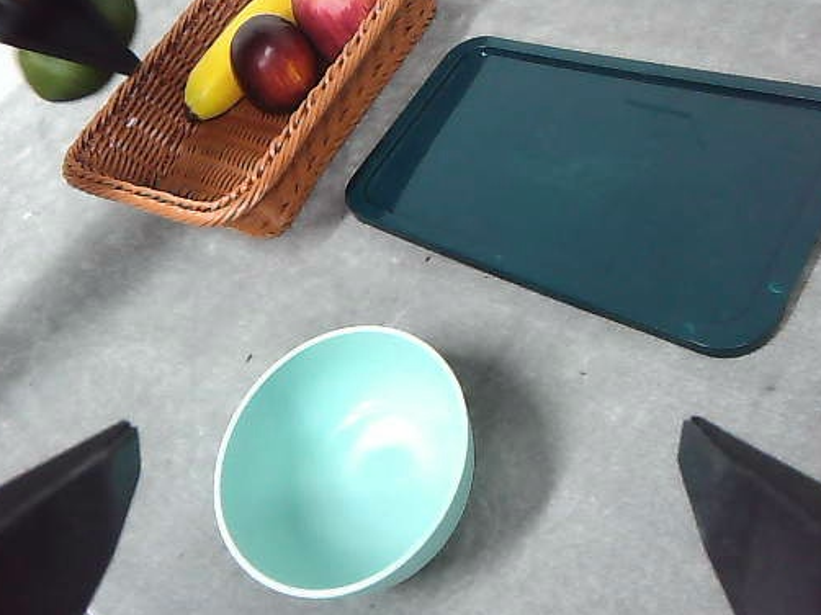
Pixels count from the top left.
Width of the teal bowl please.
A) 0.119m
B) 0.055m
Answer: A
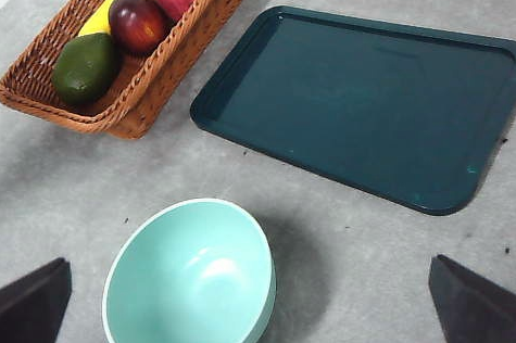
Width of the avocado please.
A) 0.160m
B) 0.074m
C) 0.346m
D) 0.034m
Answer: B
